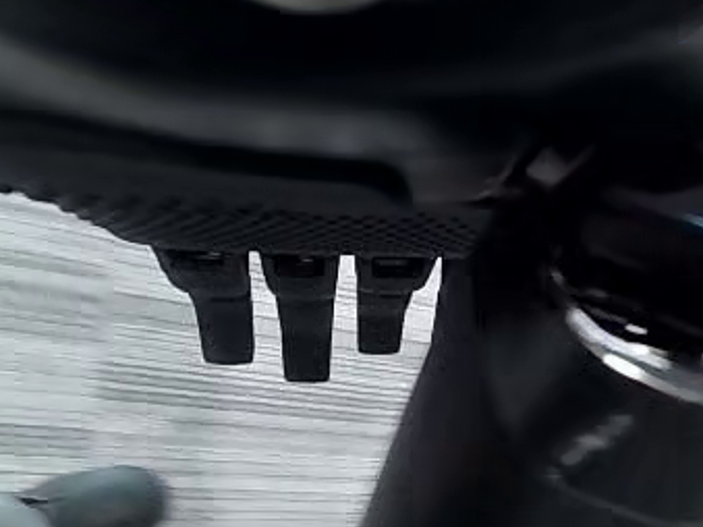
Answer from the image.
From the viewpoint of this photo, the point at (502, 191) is 7 centimeters away.
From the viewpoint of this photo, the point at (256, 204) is 7 centimeters away.
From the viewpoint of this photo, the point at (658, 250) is 7 centimeters away.
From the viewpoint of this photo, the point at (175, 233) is 8 centimeters away.
